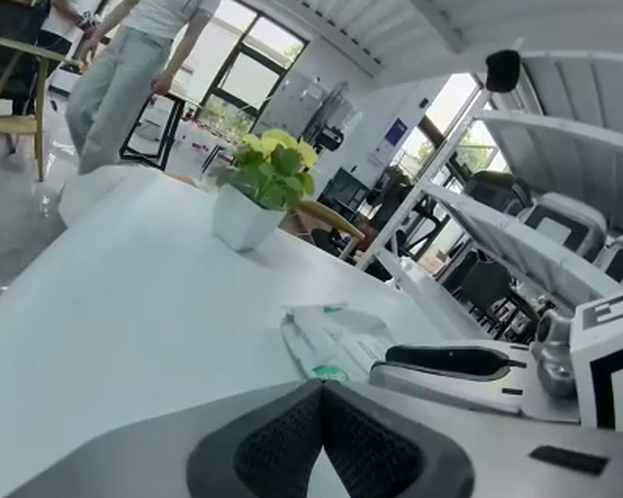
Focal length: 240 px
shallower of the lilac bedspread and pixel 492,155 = not in this picture
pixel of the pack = 335,335
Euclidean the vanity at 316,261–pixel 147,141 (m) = vanity not visible
